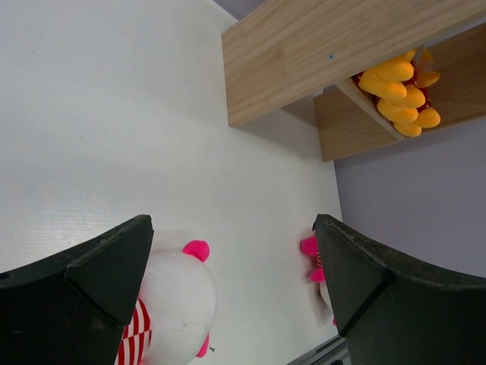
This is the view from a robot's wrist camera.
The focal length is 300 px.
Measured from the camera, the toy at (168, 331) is twenty-nine centimetres away.
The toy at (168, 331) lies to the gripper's left.
